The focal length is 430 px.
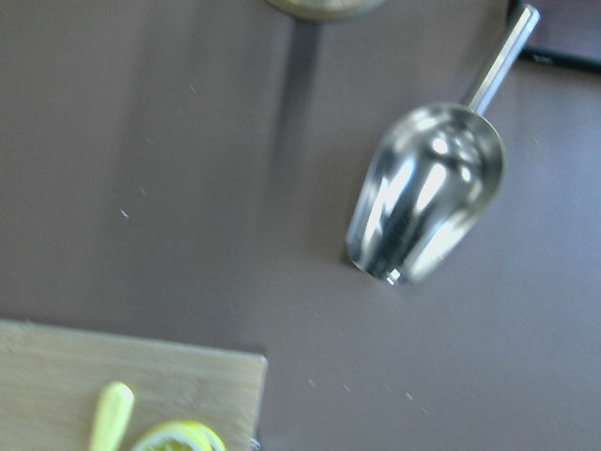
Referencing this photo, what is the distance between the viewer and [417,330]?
35.8 cm

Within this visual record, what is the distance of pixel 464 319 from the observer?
36.1cm

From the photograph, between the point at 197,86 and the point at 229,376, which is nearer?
the point at 229,376

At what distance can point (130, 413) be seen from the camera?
0.32m

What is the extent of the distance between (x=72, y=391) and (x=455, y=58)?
413 mm

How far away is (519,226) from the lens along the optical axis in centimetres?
37.2

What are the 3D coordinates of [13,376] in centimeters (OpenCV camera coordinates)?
(-21.3, 11.2, 31.9)

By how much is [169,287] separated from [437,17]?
0.33 m

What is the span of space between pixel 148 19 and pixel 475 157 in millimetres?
294

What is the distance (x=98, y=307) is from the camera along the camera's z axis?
0.34 meters

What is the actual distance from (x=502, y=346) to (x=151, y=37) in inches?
15.46

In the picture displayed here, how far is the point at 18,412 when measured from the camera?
31.7 centimetres

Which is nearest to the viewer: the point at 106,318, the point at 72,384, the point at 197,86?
the point at 72,384

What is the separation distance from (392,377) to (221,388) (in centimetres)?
13.7

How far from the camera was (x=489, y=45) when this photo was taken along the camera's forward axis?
0.39 meters

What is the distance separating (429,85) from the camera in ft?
1.25

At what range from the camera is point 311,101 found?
0.37 meters

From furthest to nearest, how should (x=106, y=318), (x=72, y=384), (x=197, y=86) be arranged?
(x=197, y=86) → (x=106, y=318) → (x=72, y=384)

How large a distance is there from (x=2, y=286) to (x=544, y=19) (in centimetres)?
51.1

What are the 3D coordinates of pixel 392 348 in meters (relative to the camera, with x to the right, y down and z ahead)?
(0.075, 0.101, 0.355)

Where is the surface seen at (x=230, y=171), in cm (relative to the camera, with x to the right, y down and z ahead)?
(-5.9, -4.4, 36.0)

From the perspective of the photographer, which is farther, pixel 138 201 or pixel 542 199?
pixel 542 199

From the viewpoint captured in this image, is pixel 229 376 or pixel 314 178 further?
pixel 314 178
